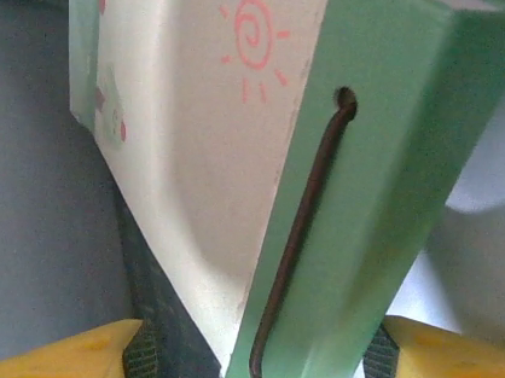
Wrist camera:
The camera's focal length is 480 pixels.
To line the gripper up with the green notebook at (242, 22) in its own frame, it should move 3 millimeters left and 58 millimeters up.
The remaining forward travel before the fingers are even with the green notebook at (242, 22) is 14 millimeters.
